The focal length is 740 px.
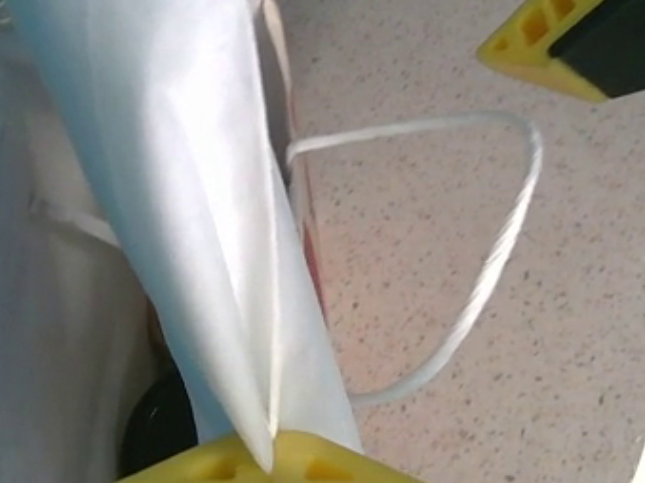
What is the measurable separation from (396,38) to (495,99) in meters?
0.084

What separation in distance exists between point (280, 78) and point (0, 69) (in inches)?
4.02

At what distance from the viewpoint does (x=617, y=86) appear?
23.0cm

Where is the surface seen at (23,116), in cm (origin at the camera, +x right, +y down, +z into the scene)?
(-11.5, -4.8, 27.4)

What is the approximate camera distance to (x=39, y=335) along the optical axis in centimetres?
28.4

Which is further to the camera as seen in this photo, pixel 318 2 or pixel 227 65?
pixel 318 2

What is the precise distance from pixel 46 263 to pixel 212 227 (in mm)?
231

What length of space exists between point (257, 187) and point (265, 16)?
0.573ft

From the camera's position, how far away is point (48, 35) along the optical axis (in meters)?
0.081

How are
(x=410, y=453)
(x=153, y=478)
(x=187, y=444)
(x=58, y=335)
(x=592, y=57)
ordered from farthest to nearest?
(x=410, y=453) → (x=187, y=444) → (x=58, y=335) → (x=592, y=57) → (x=153, y=478)

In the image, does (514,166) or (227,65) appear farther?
(514,166)

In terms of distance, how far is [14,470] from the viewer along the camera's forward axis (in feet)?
0.823

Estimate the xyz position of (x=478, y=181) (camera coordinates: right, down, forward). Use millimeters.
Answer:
(104, -41, 506)

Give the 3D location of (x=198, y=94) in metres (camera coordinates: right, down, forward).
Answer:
(-0.014, -0.017, 0.085)

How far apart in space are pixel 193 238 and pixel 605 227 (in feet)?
1.486

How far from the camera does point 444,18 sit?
54.0 cm

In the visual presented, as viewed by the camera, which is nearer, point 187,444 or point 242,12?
point 242,12

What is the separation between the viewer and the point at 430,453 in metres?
0.463

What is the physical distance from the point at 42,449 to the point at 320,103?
0.325 m

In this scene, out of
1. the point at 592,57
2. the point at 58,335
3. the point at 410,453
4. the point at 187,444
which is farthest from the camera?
the point at 410,453

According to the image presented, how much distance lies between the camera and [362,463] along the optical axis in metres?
0.083

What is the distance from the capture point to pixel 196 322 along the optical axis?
8.7 centimetres

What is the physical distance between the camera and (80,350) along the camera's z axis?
0.325 meters
